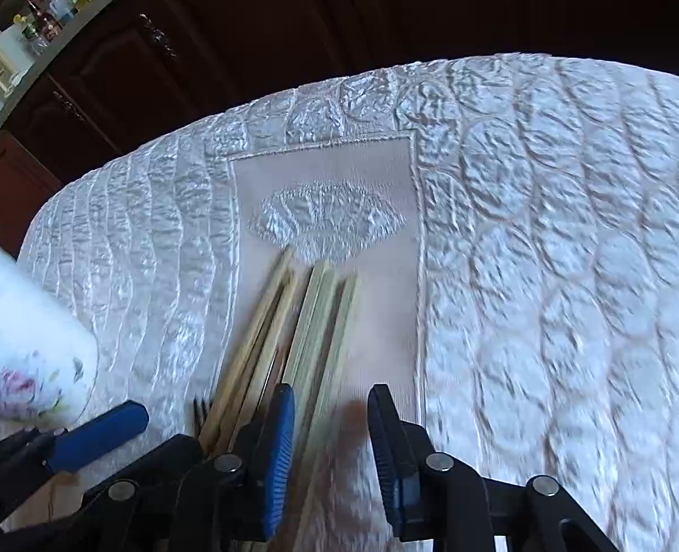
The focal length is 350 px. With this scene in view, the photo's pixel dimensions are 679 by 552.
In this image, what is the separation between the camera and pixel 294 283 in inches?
6.66

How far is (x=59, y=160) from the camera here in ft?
2.989

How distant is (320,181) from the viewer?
0.558 feet

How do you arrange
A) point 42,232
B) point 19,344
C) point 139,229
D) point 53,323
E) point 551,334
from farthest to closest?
point 42,232 > point 139,229 > point 53,323 > point 19,344 > point 551,334

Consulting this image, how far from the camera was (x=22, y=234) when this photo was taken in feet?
2.808

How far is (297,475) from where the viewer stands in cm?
12.3

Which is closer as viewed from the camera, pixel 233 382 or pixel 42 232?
pixel 233 382

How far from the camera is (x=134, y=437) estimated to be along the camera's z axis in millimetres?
146

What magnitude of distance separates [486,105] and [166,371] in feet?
0.696

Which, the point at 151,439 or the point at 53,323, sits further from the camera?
the point at 53,323

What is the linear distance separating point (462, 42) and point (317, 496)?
0.767 meters

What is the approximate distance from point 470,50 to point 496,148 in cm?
63.8

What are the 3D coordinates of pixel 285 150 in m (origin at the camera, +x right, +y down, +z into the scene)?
(-0.027, -0.066, 0.175)

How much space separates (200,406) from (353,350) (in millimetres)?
82

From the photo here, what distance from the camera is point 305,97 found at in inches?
6.82

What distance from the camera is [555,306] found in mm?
123

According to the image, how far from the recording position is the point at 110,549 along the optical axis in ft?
0.135

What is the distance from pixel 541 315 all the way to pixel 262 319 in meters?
0.124

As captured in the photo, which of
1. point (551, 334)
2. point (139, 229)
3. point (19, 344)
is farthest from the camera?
point (139, 229)

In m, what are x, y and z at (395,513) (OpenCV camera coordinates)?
(0.014, 0.053, 0.067)

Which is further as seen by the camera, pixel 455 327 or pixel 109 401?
pixel 109 401

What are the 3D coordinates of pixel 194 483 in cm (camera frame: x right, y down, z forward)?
(-3.3, 4.7, 6.5)

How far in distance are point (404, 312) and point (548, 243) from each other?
0.229 feet
